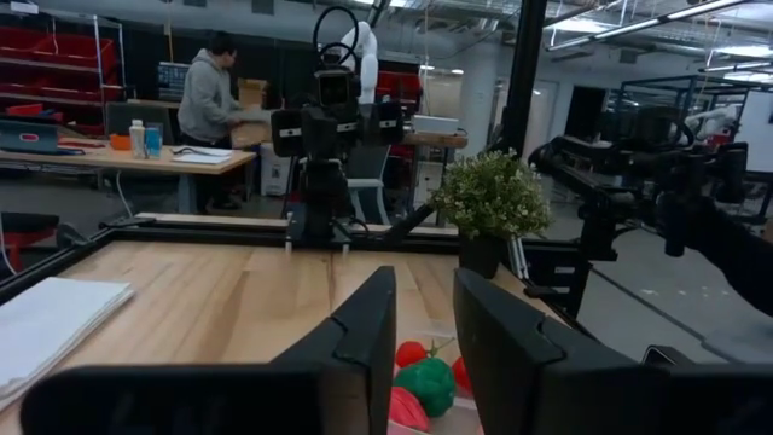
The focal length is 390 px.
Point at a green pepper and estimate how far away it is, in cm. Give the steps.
Pixel: (425, 378)
Endpoints: (410, 365), (452, 404)
Size in pixels = √((452 - 410)² + (404 - 365)²) = 57 px
Physical size ≈ 5.0 cm
Depth = focal length × physical size / size in pixels = 390 × 5.0 / 57 = 34.2 cm
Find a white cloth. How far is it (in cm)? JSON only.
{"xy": [52, 315], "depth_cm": 44.0}
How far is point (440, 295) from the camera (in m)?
0.62
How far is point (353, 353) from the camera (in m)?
0.06
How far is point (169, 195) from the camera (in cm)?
254.1
